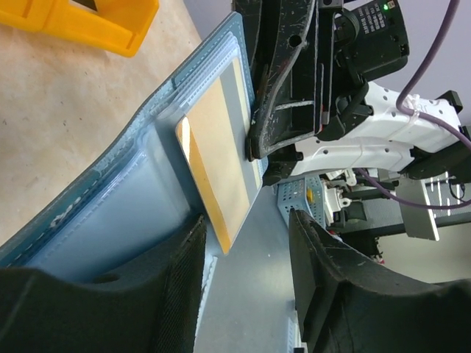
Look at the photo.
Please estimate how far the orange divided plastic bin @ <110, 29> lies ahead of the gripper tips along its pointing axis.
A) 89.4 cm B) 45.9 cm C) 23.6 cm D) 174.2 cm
C
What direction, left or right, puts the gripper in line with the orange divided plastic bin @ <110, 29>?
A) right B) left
B
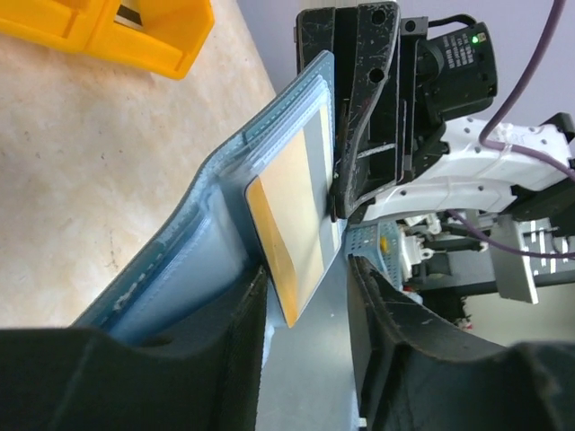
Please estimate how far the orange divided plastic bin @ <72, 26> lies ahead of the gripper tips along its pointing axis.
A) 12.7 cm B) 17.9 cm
B
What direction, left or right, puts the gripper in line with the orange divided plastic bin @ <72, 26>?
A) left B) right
A
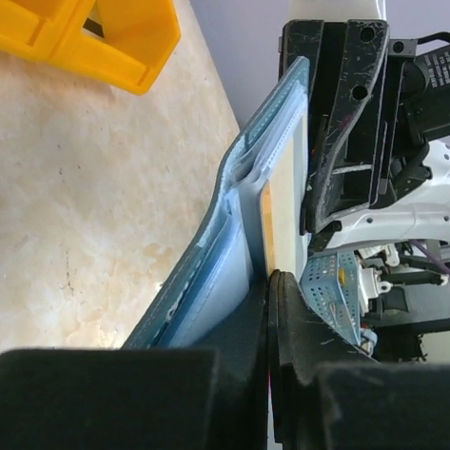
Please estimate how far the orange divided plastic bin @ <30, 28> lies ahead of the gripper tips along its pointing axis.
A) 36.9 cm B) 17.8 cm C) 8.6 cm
B
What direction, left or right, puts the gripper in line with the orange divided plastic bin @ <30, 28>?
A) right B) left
B
